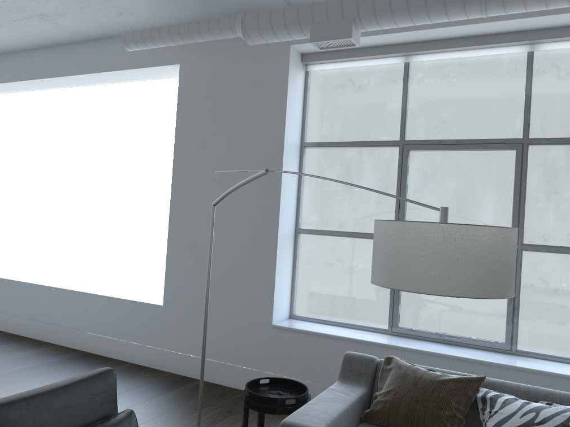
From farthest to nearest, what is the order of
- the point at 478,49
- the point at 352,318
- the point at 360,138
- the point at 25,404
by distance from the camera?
the point at 360,138 > the point at 352,318 > the point at 478,49 > the point at 25,404

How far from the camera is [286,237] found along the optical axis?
4315 mm

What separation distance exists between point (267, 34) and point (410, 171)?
14.8 metres

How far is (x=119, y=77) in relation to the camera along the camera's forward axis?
5.32 meters

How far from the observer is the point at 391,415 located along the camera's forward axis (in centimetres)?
259

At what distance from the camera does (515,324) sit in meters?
3.63

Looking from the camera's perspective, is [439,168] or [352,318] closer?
[352,318]

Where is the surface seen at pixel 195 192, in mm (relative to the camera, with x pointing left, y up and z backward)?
(819, 194, -4579)

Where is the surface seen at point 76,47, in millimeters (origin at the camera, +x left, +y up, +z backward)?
(2238, 1782, -5381)

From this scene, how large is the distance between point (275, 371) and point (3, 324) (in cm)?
350

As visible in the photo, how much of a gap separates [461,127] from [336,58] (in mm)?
15868

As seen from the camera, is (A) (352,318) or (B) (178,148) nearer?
(B) (178,148)

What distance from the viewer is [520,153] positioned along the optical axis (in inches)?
144

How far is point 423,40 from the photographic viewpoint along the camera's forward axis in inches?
154

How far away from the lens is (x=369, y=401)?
2849 mm

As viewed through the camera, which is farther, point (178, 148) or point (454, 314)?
point (454, 314)

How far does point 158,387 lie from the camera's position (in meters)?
4.17

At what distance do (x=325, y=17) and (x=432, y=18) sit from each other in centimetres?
69

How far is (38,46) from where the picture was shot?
5589 mm

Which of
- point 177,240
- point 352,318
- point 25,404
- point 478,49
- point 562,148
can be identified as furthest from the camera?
point 562,148

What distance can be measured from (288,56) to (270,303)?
81.9 inches

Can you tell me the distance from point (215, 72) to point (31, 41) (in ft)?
7.75

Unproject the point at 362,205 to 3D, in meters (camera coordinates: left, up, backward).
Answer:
(-2.63, 0.26, -17.00)
